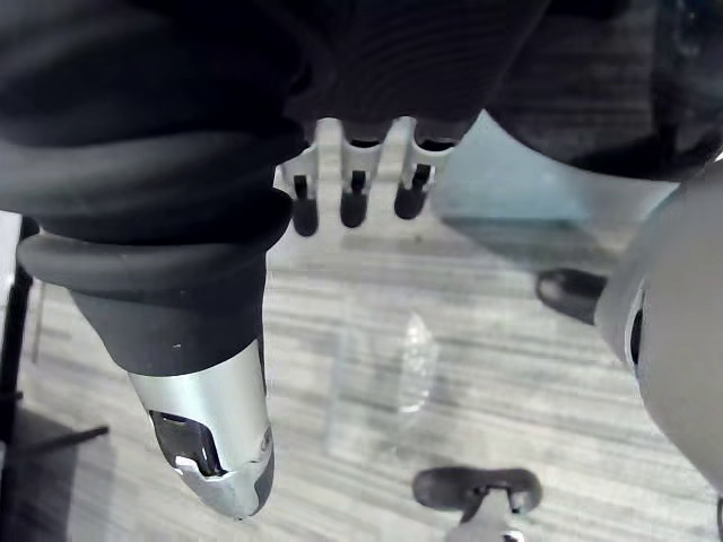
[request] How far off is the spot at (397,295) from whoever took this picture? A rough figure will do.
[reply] 61 centimetres.
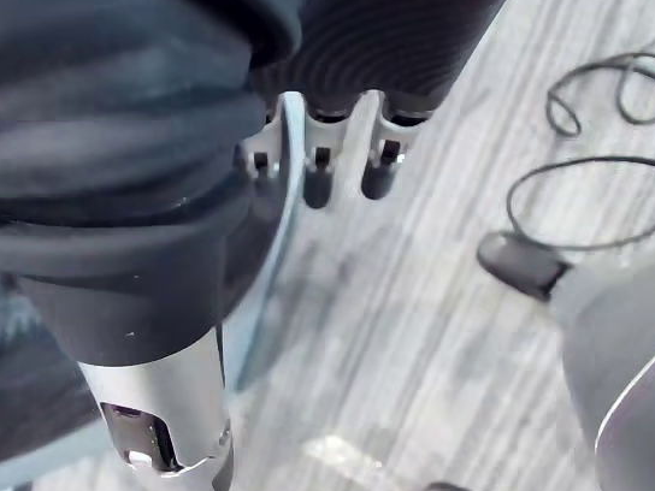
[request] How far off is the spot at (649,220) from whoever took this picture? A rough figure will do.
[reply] 50 centimetres.
